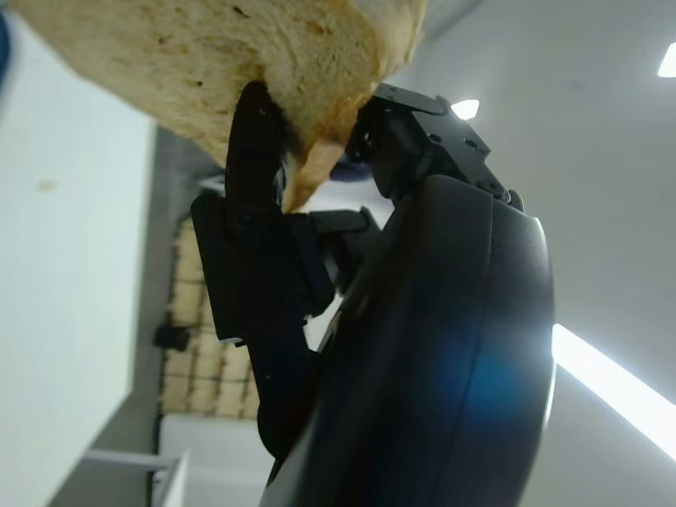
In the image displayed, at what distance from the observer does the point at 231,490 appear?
337.3 cm

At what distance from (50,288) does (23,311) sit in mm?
38

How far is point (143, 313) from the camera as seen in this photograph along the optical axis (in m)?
2.462

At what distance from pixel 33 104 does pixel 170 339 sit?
3.074m

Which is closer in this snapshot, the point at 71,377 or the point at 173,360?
the point at 71,377

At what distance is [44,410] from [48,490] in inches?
5.21

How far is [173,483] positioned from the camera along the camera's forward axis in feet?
4.142

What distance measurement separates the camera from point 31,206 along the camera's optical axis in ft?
0.979

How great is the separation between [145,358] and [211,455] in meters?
1.464

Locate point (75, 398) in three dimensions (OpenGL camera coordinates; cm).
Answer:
(-36.1, -21.2, -44.6)

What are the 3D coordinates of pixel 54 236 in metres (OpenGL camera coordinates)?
(-0.297, 0.014, -0.340)

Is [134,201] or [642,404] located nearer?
[134,201]

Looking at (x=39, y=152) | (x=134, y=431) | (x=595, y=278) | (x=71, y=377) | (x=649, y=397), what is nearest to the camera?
(x=39, y=152)

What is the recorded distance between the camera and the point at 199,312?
3.078 metres

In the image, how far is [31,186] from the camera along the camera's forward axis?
0.293 meters

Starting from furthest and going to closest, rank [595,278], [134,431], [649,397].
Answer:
1. [134,431]
2. [595,278]
3. [649,397]

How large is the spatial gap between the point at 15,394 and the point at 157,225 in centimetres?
236.9

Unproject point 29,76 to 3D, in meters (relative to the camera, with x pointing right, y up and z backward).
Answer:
(-0.255, 0.147, -0.262)

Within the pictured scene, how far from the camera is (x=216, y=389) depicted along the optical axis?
323.2cm

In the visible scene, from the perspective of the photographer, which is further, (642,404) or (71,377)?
(642,404)

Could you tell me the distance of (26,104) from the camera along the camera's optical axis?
267 millimetres

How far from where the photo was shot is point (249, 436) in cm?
336.8
